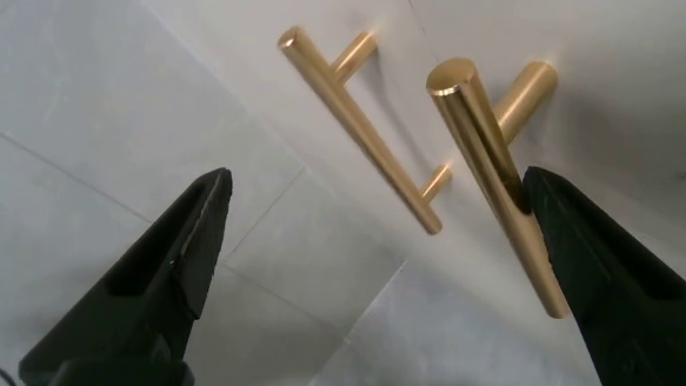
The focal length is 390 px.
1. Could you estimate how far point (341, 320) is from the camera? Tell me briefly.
Approximately 31.0 inches.
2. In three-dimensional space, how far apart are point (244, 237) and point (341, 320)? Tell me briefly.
About 12.4 inches apart.
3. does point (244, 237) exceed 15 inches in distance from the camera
yes
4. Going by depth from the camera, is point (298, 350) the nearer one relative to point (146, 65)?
no
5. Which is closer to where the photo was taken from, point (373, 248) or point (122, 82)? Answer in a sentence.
Point (122, 82) is closest.
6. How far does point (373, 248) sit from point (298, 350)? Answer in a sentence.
The distance is about 9.9 inches.
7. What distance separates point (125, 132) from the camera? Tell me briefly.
Estimated at 17.9 inches.
